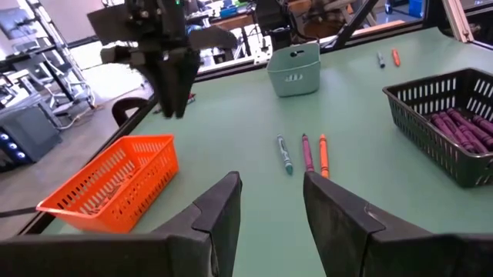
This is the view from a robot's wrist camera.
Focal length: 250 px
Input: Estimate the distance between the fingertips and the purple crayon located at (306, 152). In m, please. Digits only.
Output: 0.229
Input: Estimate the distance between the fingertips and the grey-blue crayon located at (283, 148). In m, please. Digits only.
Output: 0.244
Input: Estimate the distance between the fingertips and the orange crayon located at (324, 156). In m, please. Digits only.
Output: 0.220
